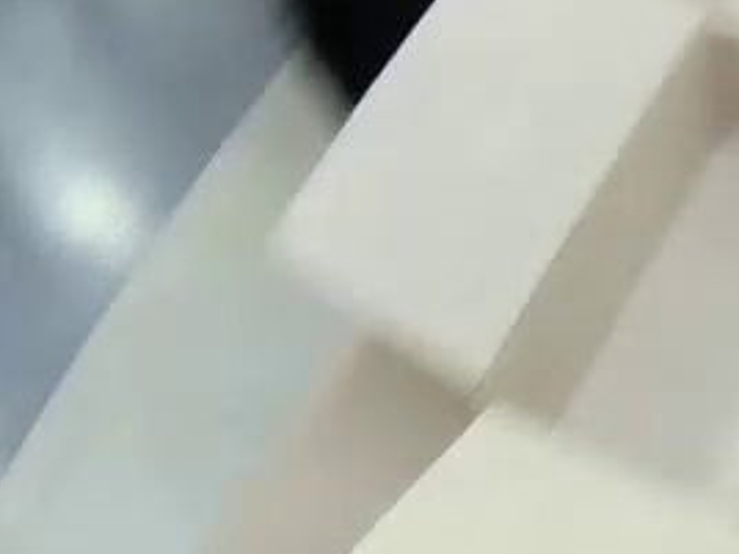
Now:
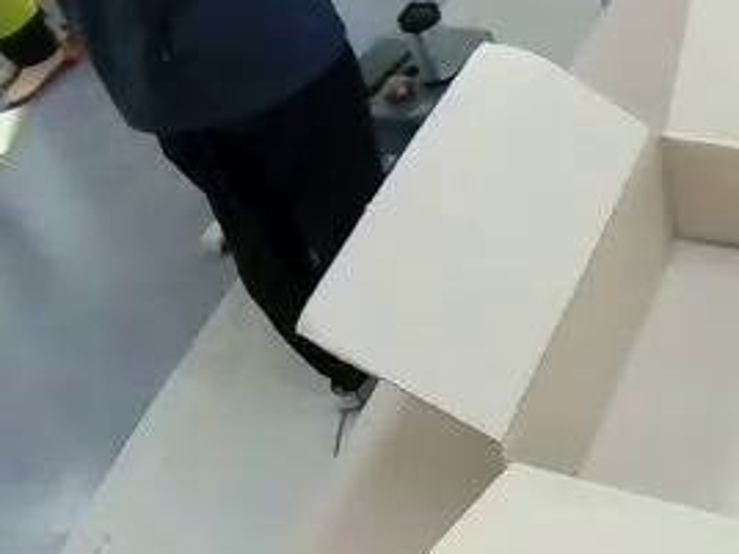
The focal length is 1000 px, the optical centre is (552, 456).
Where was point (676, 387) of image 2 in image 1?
[696, 301]
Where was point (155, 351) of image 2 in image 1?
[209, 120]
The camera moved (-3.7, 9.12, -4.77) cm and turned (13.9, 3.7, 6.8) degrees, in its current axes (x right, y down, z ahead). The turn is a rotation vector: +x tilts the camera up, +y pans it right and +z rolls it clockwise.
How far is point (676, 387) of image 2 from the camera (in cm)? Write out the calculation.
Same point in image 1: (696, 301)
Lens distortion: small
Corrected for the turn = (696, 301) rotated by (-13.9, -3.7, -6.8) degrees = (625, 533)
Disparity in y = 533 - 387 = 146 px
Pixels from centre = 533 - 456 = 77 px
Depth = (focal length · move down - pixels from centre · move ahead) / disparity = (1000 · 9.12 - 77 · (-4.77)) / 146 = (9120 - (-367.29)) / 146 = 9487.29 / 146 = 65.0 cm
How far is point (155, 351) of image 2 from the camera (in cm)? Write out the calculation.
Same point in image 1: (209, 120)
Lens distortion: too large to triangulate
Depth by eye ≈ 186.5 cm
